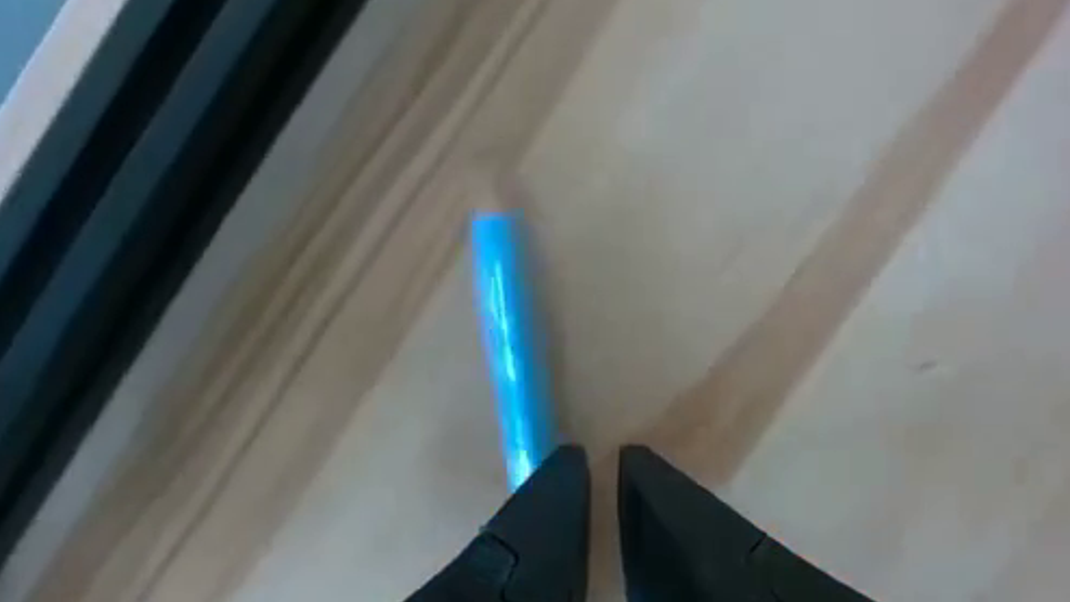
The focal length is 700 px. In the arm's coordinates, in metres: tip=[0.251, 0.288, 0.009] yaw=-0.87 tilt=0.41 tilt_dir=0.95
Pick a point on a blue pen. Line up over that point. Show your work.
Blue pen: at (514, 345)
Spot straight below the gripper: (611, 479)
Gap right in the image ≈ -0.015 m
Gap up in the image ≈ 0.021 m
Image right, in the arm's axes = (cos(yaw), sin(yaw)) = (cos(-0.87), sin(-0.87)) = (0.645, -0.764)
Image up, in the arm's axes = (-sin(yaw), cos(yaw)) = (0.764, 0.645)
Move = gap right × image right + gap up × image up = -0.015 × (0.645, -0.764) + 0.021 × (0.764, 0.645) = (0.006, 0.025) m
Target = tip + move = (0.251, 0.288) + (0.006, 0.025) = (0.257, 0.313) m
Distance to move = √(0.006² + 0.025²) = 0.026 m
Lined up to begin with (within 0.02 m)? 0.026 ≥ 0.02, so no
